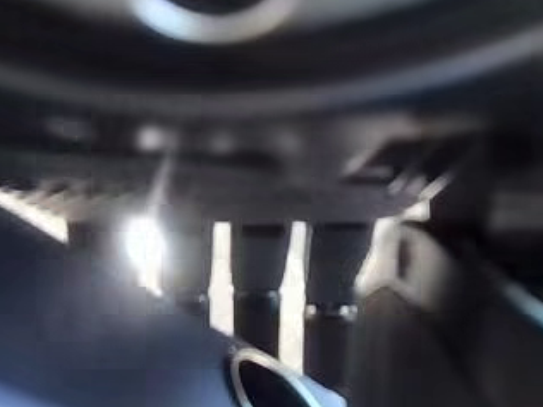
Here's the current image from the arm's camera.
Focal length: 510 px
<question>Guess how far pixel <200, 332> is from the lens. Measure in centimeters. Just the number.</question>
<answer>8.9</answer>
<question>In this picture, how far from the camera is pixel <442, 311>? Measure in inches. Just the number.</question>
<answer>2.0</answer>
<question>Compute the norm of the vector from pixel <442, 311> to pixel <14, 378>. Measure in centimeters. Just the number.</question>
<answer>4.8</answer>
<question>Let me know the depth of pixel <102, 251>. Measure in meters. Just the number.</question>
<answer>0.104</answer>
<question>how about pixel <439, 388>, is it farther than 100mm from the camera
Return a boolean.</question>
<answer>False</answer>
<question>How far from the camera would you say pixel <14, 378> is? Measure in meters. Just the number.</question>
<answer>0.056</answer>
